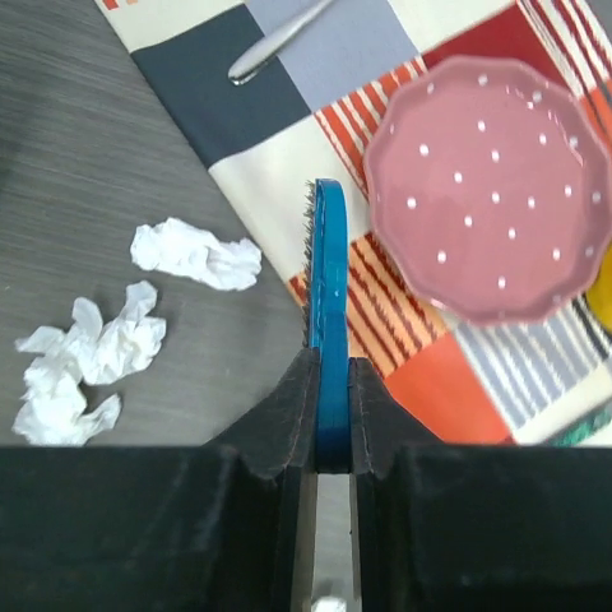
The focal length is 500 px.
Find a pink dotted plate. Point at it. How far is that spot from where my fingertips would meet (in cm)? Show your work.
Where the fingertips would meet: at (334, 365), depth ~ 14.9 cm
Pink dotted plate: at (487, 165), depth ~ 36.8 cm
Ahead = object depth - fingertip depth = 36.8 - 14.9 = 21.9 cm
Right of the fingertips ~ 10.9 cm
Down from the fingertips ~ -12.2 cm
Total distance = sqrt(ahead**2 + right**2 + down**2) = sqrt(21.9**2 + 10.9**2 + (-12.2)**2) = 27.3 cm
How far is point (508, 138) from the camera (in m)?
0.37
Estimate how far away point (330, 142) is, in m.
0.35
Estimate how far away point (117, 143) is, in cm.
32.7
